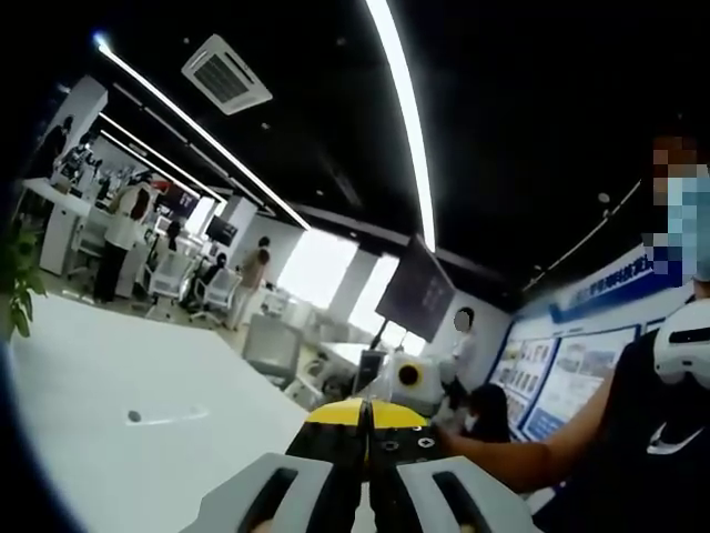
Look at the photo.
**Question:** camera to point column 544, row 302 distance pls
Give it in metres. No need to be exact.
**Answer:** From the viewpoint of this photo, point column 544, row 302 is 2.69 m away.

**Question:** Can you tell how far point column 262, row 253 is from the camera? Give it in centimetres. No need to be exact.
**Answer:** Looking through the camera, point column 262, row 253 is about 341 cm away.

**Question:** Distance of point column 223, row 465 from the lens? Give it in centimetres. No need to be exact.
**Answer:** From where the picture was taken, point column 223, row 465 is about 37 cm away.

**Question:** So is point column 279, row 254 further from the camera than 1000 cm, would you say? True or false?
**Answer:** false

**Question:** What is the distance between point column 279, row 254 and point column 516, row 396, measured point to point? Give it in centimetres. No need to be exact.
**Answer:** The Euclidean distance from point column 279, row 254 to point column 516, row 396 measures 597 cm.

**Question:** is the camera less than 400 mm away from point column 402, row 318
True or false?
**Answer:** false

